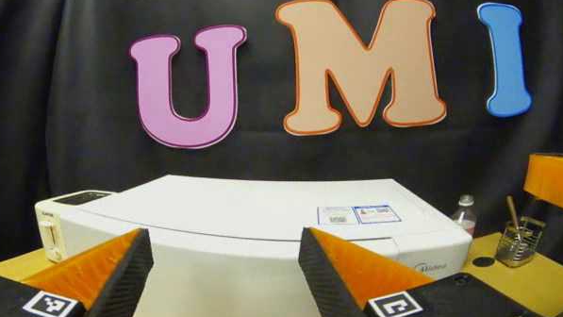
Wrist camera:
Estimate the distance from the camera to the small bottle at (x=465, y=208). Report lengths in cm. No need to be exact. Just the number.
53
For this image, determine the depth of the white microwave at (x=244, y=301). Report lengths in cm. No need to be exact. Just the number.
24
Please compute the straight-line distance between the white microwave at (x=244, y=301) and the small bottle at (x=465, y=208). Report lengths in cm. No need to be exact. Just the number.
50
